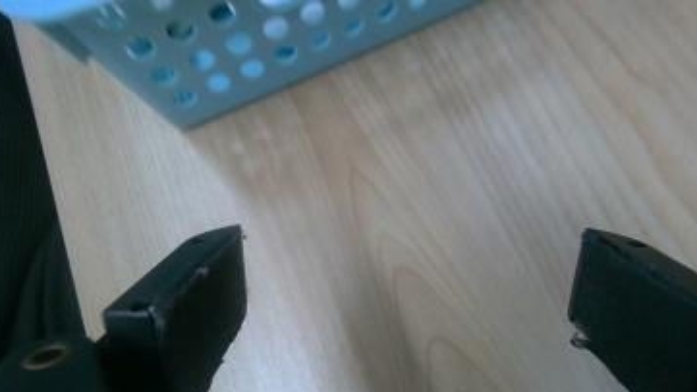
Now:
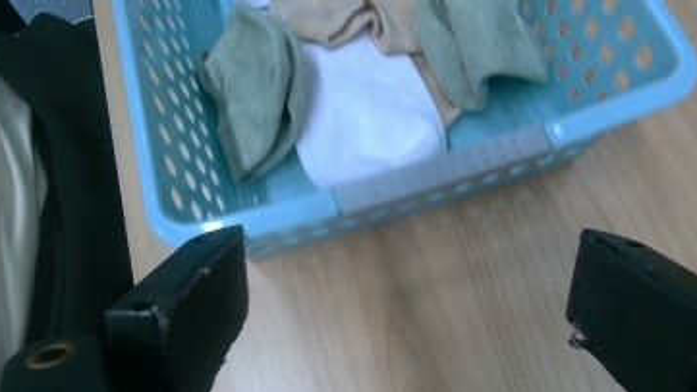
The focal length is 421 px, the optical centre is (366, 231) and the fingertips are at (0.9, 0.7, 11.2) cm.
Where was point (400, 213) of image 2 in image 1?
[350, 46]
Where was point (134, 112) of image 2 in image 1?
out of view
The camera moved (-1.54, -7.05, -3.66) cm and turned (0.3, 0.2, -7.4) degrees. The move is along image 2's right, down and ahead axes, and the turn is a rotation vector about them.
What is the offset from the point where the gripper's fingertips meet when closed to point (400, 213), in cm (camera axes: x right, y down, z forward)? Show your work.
Match in image 1: (350, 46)
Lens distortion: small
Without the rotation = (350, 46) rotated by (-0.3, -0.2, 7.4) degrees = (372, 48)
Shift in y = 48 - 213 = -165 px
Pixels from centre = 48 - 231 = -183 px
Depth = (focal length * move down - pixels from centre * move ahead) / shift = (421 * (-7.05) - (-183) * (-3.66)) / (-165) = (-2968.05 - 669.78) / (-165) = -3637.83 / (-165) = 22.0 cm
Right of the camera = (x - centre x) * depth / focal length = (400 - 366) * 22.0 / 421 = 1.8 cm
Down from the camera = (y - centre y) * depth / focal length = (213 - 231) * 22.0 / 421 = -0.9 cm
From the fingertips = (right, down, depth) - fingertips = (1.8, -0.9, 22.0) - (0.9, 0.7, 11.2) = (0.9, -1.6, 10.8) cm
Would the fingertips close on that exact spot? no
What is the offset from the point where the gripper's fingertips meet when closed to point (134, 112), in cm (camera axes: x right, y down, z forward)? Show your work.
Match in image 1: out of view, so can't triangulate
Depth ~ 16.1 cm
Right of the camera = (x - centre x) * depth / focal length = (134 - 366) * 16.1 / 421 = -8.9 cm
Down from the camera = (y - centre y) * depth / focal length = (112 - 231) * 16.1 / 421 = -4.6 cm
From the fingertips = (right, down, depth) - fingertips = (-8.9, -4.6, 16.1) - (0.9, 0.7, 11.2) = (-9.8, -5.3, 4.9) cm
Would the fingertips close on that exact spot? no
